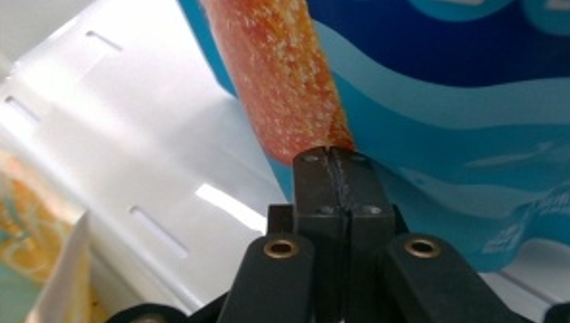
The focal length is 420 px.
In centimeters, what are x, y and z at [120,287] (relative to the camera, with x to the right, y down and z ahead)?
(-5.9, 4.6, 15.3)

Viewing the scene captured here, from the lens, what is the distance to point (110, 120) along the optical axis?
203 mm

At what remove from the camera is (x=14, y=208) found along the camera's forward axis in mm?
137

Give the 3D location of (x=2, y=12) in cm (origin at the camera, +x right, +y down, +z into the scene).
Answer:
(-14.8, -7.9, 22.8)

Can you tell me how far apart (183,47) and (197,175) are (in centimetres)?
8.2

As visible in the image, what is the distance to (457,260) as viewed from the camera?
68 mm

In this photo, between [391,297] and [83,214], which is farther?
[83,214]

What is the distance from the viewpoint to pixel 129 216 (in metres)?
0.17

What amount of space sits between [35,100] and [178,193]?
0.365 ft

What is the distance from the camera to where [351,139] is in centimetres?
9.4

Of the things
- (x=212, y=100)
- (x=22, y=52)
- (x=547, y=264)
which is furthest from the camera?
(x=22, y=52)

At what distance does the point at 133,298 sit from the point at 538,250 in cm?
13.6

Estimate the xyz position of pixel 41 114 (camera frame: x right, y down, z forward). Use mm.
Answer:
(-123, -24, 217)

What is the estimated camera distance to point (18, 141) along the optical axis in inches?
8.29

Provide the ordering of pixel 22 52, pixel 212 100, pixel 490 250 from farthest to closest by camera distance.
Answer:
pixel 22 52
pixel 212 100
pixel 490 250

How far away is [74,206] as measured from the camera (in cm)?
11.1

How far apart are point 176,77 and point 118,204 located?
0.07 meters

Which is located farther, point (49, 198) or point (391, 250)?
point (49, 198)

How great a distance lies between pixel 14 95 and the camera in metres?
0.23

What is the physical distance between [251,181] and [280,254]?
0.10 m

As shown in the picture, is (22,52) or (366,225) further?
(22,52)

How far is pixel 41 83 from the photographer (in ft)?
0.76

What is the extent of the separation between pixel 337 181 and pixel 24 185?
97 millimetres
